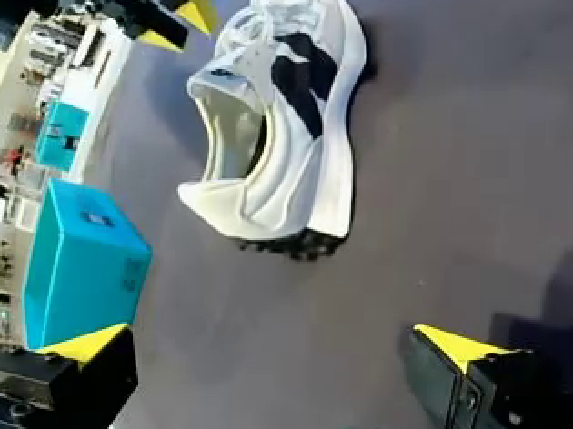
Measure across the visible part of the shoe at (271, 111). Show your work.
Physical size ≈ 12.3 cm
Edges: (197, 104), (345, 118)
Apparent size = √((345 − 197)² + (118 − 104)²) = 149 px
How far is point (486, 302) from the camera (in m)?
0.198
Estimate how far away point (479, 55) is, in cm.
24.1
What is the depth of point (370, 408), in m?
0.232
